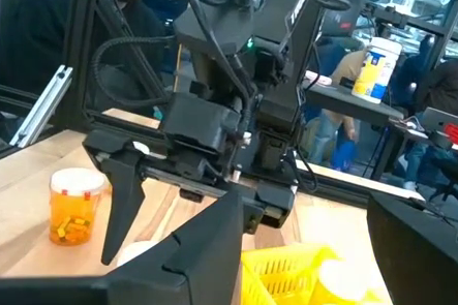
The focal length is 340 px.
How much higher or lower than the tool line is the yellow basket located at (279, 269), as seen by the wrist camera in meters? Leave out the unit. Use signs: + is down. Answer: +0.178
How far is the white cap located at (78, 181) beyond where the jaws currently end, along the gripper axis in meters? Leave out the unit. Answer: 0.193
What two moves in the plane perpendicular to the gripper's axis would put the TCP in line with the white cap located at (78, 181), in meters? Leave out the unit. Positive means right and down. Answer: [-0.204, +0.090]
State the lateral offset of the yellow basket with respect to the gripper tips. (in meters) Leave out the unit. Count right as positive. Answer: -0.009
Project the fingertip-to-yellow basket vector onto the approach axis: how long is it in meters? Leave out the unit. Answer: 0.175
